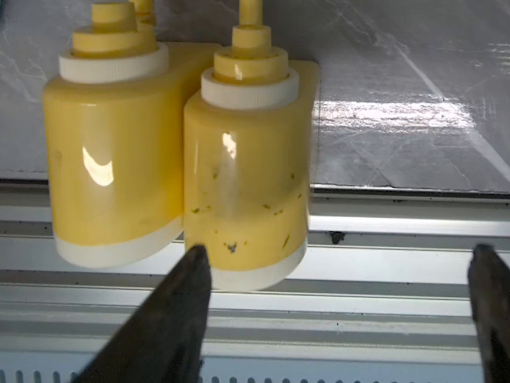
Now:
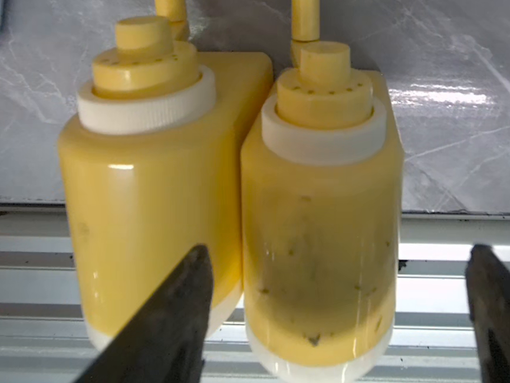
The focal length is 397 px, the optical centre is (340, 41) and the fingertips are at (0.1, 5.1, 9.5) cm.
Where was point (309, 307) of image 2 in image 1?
[228, 221]
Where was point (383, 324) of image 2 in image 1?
[291, 244]
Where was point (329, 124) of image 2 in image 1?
[251, 81]
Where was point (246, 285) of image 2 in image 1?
[185, 211]
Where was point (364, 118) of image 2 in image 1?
[281, 78]
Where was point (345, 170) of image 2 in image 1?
[259, 114]
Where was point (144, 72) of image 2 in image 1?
[112, 39]
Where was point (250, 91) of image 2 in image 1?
[198, 66]
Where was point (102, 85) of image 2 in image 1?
[79, 48]
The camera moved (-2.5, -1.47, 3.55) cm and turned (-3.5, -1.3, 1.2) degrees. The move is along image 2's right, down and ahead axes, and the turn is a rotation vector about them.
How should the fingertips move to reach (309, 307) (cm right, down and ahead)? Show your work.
In image 1: (228, 221)
Lens distortion: small
Corrected for the turn = (228, 221) rotated by (3.5, 1.3, -1.2) degrees = (244, 194)
Parallax in y = 194 - 307 = -113 px
Pixels from centre = 194 - 41 = 153 px
Depth = (focal length * move down - pixels from centre * move ahead) / parallax = (397 * (-1.47) - 153 * 3.55) / (-113) = (-583.59 - 543.15) / (-113) = -1126.74 / (-113) = 10.0 cm
Right of the camera ~ -0.8 cm
Down from the camera ~ 6.3 cm
From the fingertips = (right, down, depth) - fingertips = (-0.8, 6.3, 10.0) - (0.1, 5.1, 9.5) = (-0.9, 1.2, 0.5) cm
Would closing now pinch that exact spot? maybe
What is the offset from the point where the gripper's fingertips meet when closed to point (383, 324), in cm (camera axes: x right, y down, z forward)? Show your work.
In image 1: (291, 244)
Lens distortion: small
Corrected for the turn = (291, 244) rotated by (3.5, 1.3, -1.2) degrees = (305, 215)
Parallax in y = 215 - 324 = -109 px
Pixels from centre = 215 - 41 = 174 px
Depth = (focal length * move down - pixels from centre * move ahead) / parallax = (397 * (-1.47) - 174 * 3.55) / (-109) = (-583.59 - 617.7) / (-109) = -1201.29 / (-109) = 11.0 cm
Right of the camera ~ 1.2 cm
Down from the camera ~ 7.3 cm
From the fingertips = (right, down, depth) - fingertips = (1.2, 7.3, 11.0) - (0.1, 5.1, 9.5) = (1.1, 2.2, 1.5) cm
Would closing now pinch that exact spot? no
